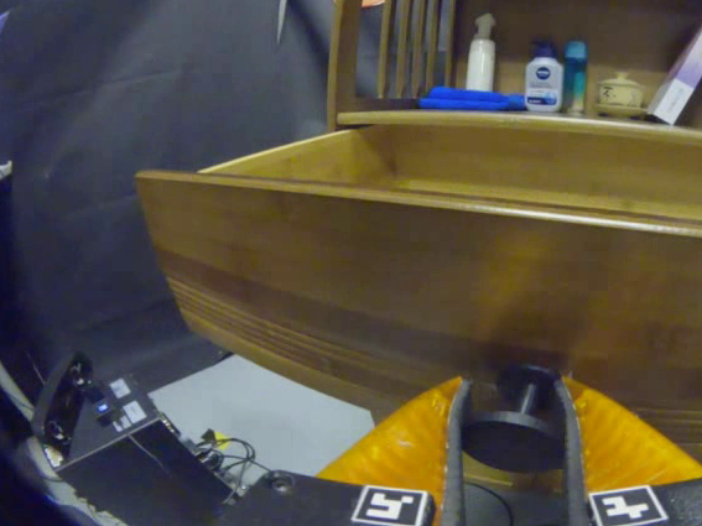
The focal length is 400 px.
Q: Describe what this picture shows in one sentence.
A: A gripper with orange fingers is at the round dark knob of an open wooden drawer, with toiletries and a small lidded pot on the surface behind it.
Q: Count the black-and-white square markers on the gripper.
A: There are two markers on the gripper.
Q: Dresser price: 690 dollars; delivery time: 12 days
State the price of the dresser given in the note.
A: 690 dollars
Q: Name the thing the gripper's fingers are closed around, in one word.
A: Knob
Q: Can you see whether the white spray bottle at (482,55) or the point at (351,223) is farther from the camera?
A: The white spray bottle at (482,55)
